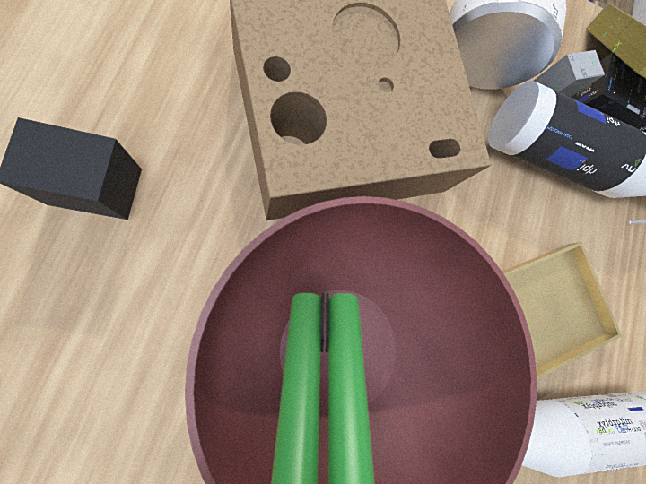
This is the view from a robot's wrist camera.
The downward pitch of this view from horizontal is 75 deg.
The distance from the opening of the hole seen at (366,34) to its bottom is 3 mm.
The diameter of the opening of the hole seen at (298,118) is 35 mm.
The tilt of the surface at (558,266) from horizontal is 0 deg.
